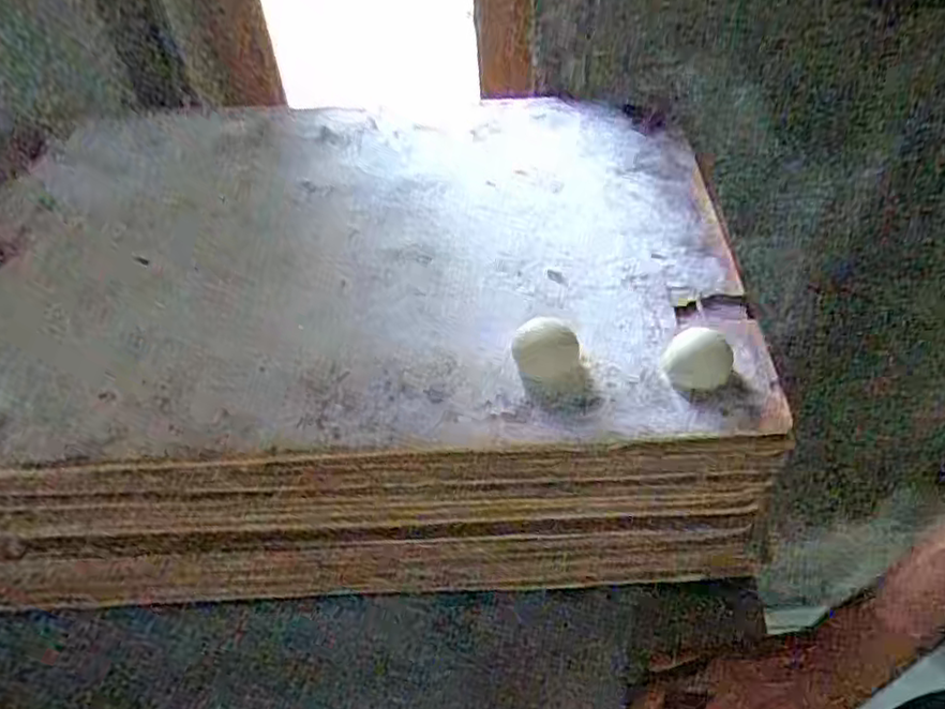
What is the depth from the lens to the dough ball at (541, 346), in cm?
48.1
